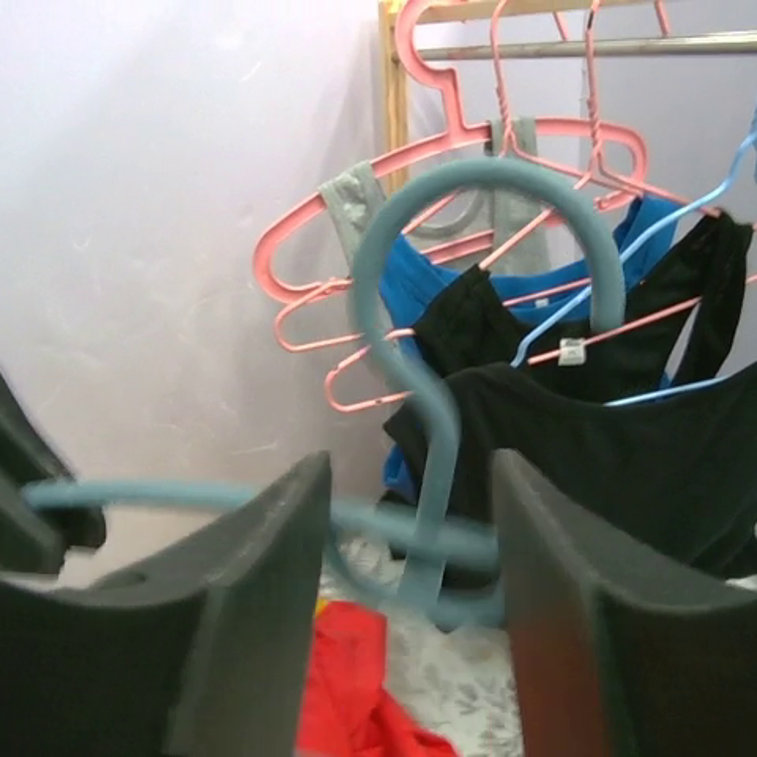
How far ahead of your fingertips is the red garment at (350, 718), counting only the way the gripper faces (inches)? 1.3 in
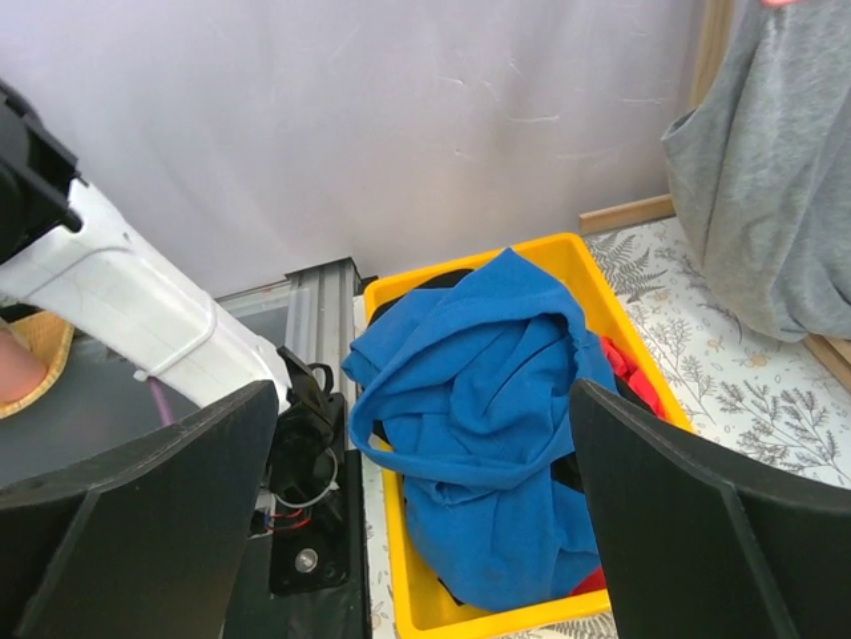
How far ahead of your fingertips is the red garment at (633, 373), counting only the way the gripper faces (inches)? 6.7 in
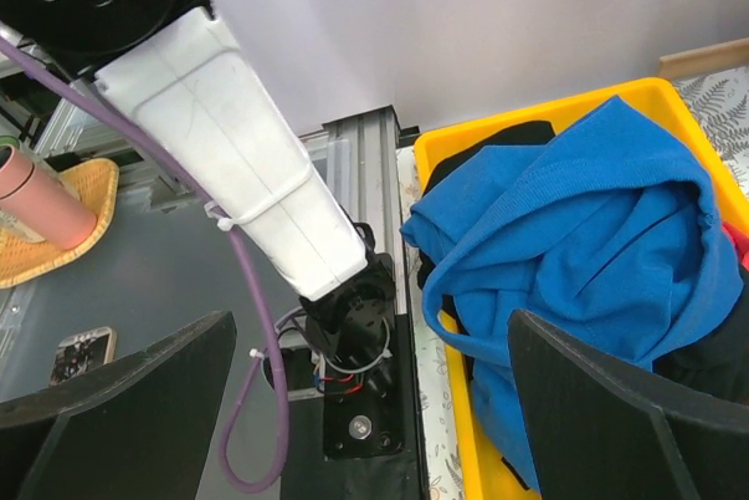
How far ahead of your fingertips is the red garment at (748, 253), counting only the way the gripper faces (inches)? 5.5 in
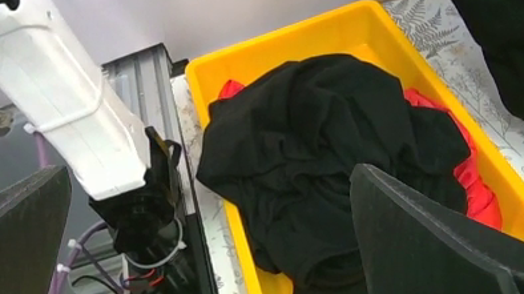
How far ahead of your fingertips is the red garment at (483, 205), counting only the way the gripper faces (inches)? 5.8 in
